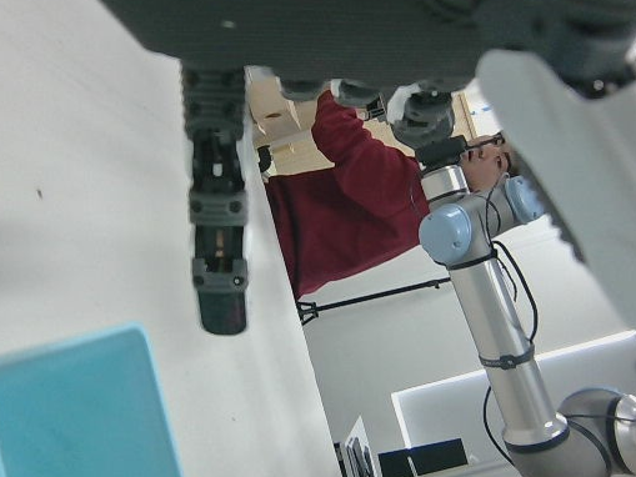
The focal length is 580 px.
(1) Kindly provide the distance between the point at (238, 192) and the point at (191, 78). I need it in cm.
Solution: 3.7 centimeters
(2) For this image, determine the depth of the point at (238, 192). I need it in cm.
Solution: 17.7 centimeters
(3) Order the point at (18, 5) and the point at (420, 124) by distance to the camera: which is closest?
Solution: The point at (420, 124)
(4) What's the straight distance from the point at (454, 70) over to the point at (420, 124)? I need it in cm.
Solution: 15.0 centimeters
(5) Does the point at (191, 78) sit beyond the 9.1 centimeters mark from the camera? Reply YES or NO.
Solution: YES
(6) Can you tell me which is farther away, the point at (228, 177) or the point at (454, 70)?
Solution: The point at (228, 177)
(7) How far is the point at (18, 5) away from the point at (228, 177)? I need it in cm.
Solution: 40.9 centimeters
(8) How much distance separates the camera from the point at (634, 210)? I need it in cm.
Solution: 9.6 centimeters
